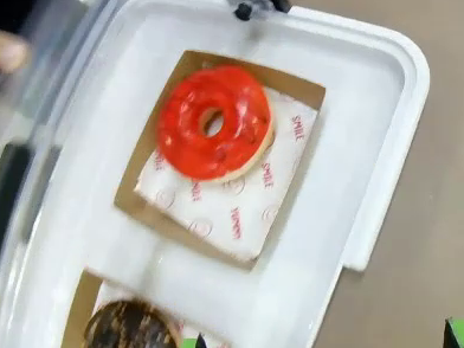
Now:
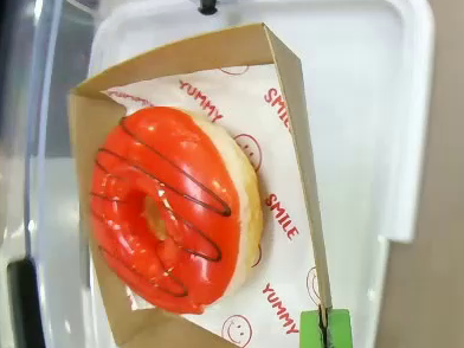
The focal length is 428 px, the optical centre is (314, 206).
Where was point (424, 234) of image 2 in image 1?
[372, 272]
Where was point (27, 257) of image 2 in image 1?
[27, 145]
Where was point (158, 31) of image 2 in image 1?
[180, 22]
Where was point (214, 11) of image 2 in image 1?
[247, 19]
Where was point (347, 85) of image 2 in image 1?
[340, 122]
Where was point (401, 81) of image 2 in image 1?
[391, 129]
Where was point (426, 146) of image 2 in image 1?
[395, 193]
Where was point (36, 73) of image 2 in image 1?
out of view
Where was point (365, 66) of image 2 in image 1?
[360, 110]
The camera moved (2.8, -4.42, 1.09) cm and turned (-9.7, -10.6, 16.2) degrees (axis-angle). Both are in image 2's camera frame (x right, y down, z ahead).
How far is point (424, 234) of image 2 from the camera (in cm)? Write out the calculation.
Same point in image 1: (372, 272)
Lens distortion: small
Corrected for the turn = (372, 272) rotated by (9.7, 10.6, -16.2) degrees = (461, 170)
Parallax in y = 170 − 234 = -64 px
Pixels from centre = 170 − 206 = -36 px
Depth = (focal length × move down − pixels from centre × move ahead) ÷ parallax = (428 × (-4.42) − (-36) × 1.09) ÷ (-64) = (-1891.76 − (-39.24)) ÷ (-64) = -1852.52 ÷ (-64) = 28.9 cm
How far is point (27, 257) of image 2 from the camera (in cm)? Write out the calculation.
Same point in image 1: (27, 145)
Lens distortion: too large to triangulate
Depth by eye ≈ 15.9 cm
